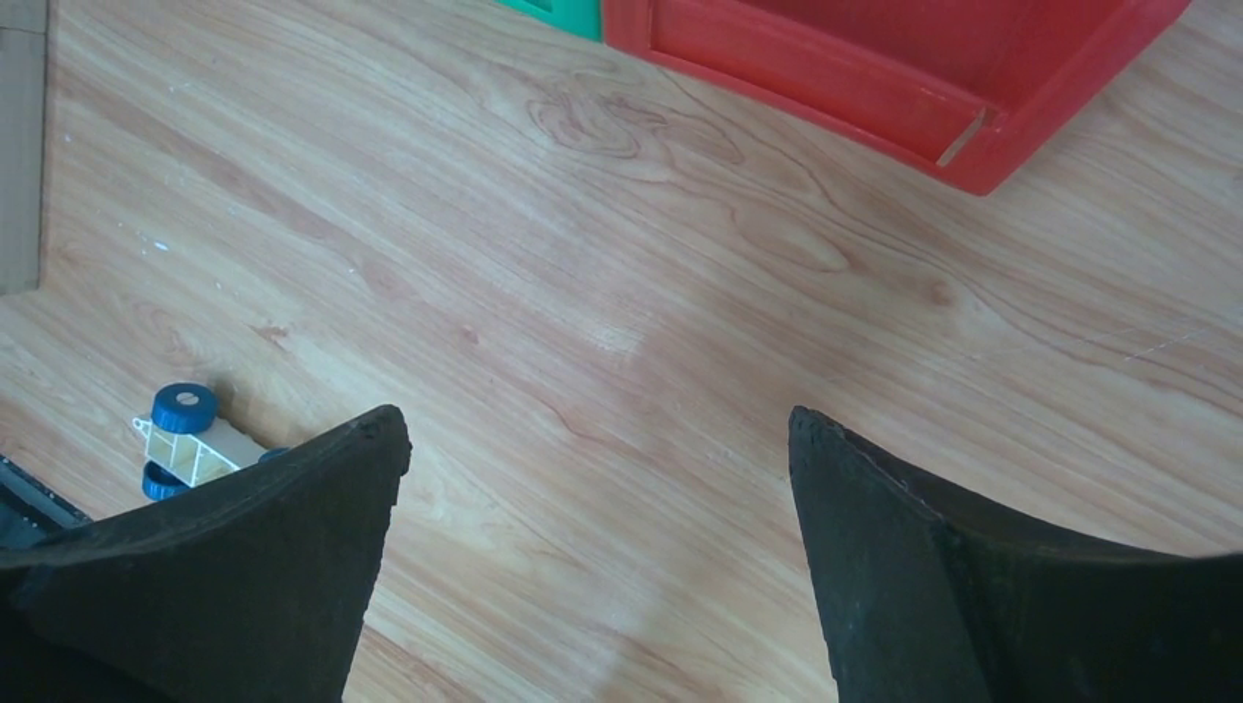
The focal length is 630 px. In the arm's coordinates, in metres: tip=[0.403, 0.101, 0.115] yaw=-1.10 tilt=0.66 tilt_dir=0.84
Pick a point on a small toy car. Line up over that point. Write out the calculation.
Small toy car: pixel (200, 447)
Spot straight below the gripper: (674, 328)
Offset right in the image ≈ -0.238 m
Offset up in the image ≈ -0.072 m
Image right, in the arm's axes = (cos(yaw), sin(yaw)) = (cos(-1.10), sin(-1.10)) = (0.454, -0.891)
Image up, in the arm's axes = (-sin(yaw), cos(yaw)) = (0.891, 0.454)
Move = offset right × image right + offset up × image up = -0.238 × (0.454, -0.891) + (-0.072) × (0.891, 0.454) = (-0.172, 0.179) m
Goal = tip + move = (0.403, 0.101) + (-0.172, 0.179) = (0.231, 0.280) m
Distance to move = √((-0.172)² + 0.179²) = 0.248 m
Already lined up (within 0.02 m)? 0.248 ≥ 0.02, so no
